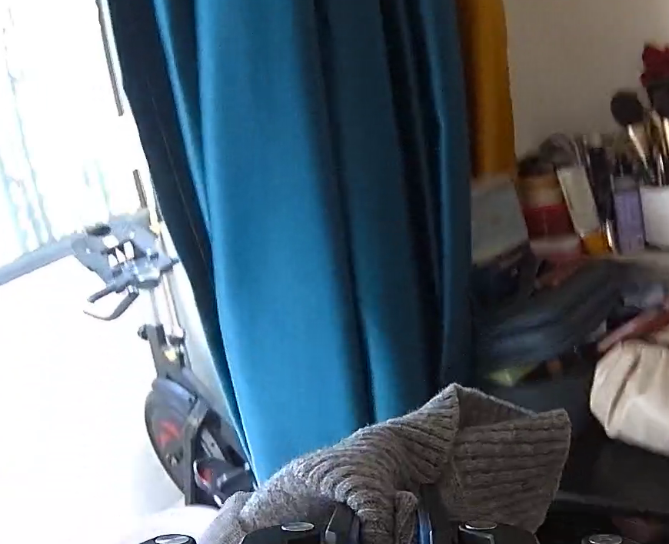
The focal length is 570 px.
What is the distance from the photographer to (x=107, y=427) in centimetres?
177.7

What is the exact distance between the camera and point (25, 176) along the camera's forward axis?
69.55 inches

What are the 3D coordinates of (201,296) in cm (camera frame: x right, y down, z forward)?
(-13.4, 2.2, 56.9)

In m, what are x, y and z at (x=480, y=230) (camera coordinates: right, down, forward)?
(0.183, -0.055, 0.717)

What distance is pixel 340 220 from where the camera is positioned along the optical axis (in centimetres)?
52.9

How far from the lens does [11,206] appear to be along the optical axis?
173.2cm

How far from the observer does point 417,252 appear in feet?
1.918

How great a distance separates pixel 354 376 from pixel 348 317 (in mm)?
66

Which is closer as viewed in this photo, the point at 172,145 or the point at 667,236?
the point at 172,145

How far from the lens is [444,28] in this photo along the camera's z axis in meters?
0.533

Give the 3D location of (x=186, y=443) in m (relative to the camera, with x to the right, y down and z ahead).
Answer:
(-0.425, 0.470, 1.541)

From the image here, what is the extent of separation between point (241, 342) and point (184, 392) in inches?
41.15

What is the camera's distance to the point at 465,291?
0.617 meters

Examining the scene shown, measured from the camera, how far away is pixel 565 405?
2.004 ft

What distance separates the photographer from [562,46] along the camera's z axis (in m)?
0.825

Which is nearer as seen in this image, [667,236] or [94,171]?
[667,236]

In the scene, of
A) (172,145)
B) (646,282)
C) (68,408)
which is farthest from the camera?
(68,408)

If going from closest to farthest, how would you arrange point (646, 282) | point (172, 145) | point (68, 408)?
point (172, 145), point (646, 282), point (68, 408)

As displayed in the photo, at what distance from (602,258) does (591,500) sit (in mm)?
348

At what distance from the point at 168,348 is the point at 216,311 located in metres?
1.012

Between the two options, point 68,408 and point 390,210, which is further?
point 68,408

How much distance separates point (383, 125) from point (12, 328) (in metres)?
1.523

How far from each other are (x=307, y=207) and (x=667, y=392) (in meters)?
0.390
